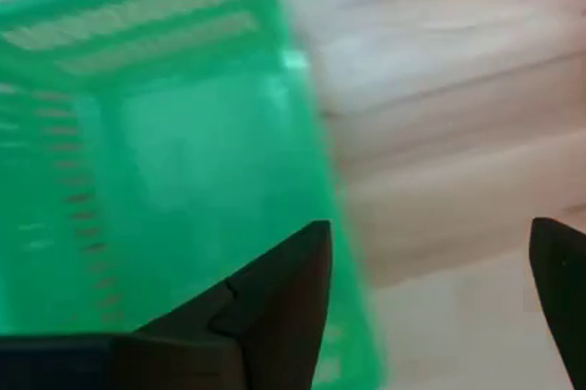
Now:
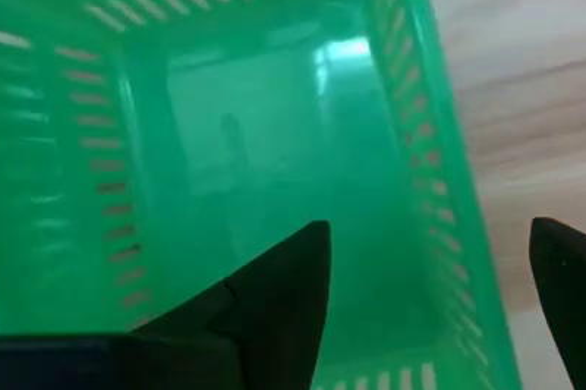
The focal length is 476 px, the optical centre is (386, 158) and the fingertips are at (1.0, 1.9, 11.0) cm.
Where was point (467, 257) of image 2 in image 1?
[339, 247]
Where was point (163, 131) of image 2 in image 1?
[124, 151]
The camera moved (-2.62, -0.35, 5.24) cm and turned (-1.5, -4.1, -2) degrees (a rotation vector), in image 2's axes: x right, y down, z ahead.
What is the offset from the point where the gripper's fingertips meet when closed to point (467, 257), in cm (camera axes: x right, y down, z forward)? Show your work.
In image 1: (339, 247)
Lens distortion: small
With the camera's turn undone = (339, 247) rotated by (1.5, 4.1, 2) degrees = (371, 233)
Disparity in x = 371 − 467 = -96 px
Pixels from centre = 371 − 386 = -15 px
Depth = (focal length × move right − pixels from centre × move ahead) / disparity = (476 × (-2.62) − (-15) × 5.24) / (-96) = (-1247.12 − (-78.6)) / (-96) = -1168.52 / (-96) = 12.2 cm
Right of the camera = (x − centre x) × depth / focal length = (467 − 386) × 12.2 / 476 = 2.1 cm
Down from the camera = (y − centre y) × depth / focal length = (257 − 158) × 12.2 / 476 = 2.5 cm
From the fingertips = (right, down, depth) − fingertips = (2.1, 2.5, 12.2) − (1.0, 1.9, 11.0) = (1.1, 0.6, 1.2) cm
Between the fingers? maybe
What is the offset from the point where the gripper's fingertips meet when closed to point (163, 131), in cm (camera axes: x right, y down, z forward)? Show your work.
In image 1: (124, 151)
Lens distortion: small
With the camera's turn undone = (124, 151) rotated by (1.5, 4.1, 2) degrees = (167, 131)
Disparity in x = 167 − 163 = 4 px, too small to triangulate
Depth ≈ 17.8 cm
Right of the camera = (x − centre x) × depth / focal length = (163 − 386) × 17.8 / 476 = -8.3 cm
Down from the camera = (y − centre y) × depth / focal length = (131 − 158) × 17.8 / 476 = -1.0 cm
From the fingertips = (right, down, depth) − fingertips = (-8.3, -1.0, 17.8) − (1.0, 1.9, 11.0) = (-9.3, -2.9, 6.8) cm
Between the fingers? no
